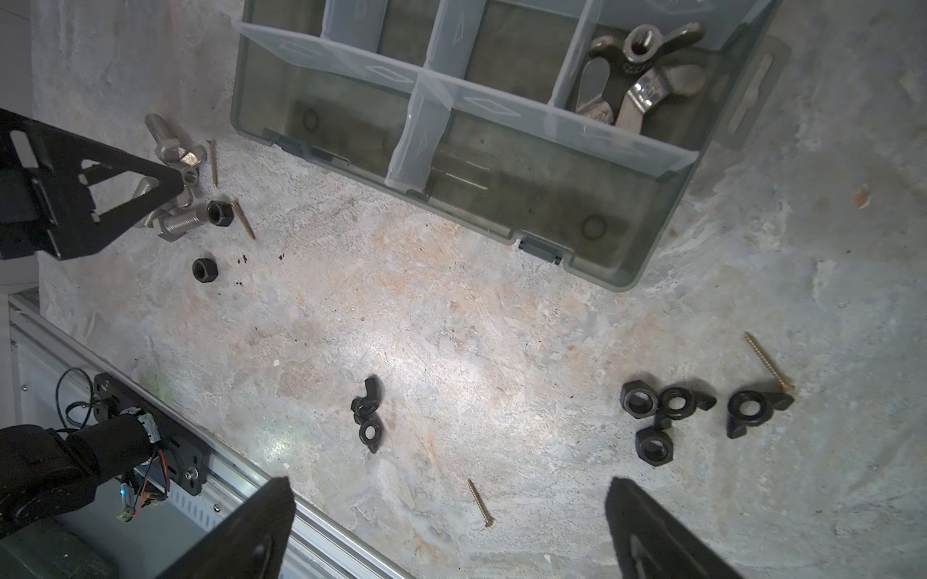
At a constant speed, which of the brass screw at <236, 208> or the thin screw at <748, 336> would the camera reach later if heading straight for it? the brass screw
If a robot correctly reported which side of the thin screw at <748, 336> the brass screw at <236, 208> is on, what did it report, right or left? left
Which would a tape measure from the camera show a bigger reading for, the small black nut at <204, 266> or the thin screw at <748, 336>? the small black nut
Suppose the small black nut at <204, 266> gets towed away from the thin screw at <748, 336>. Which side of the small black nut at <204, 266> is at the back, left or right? right
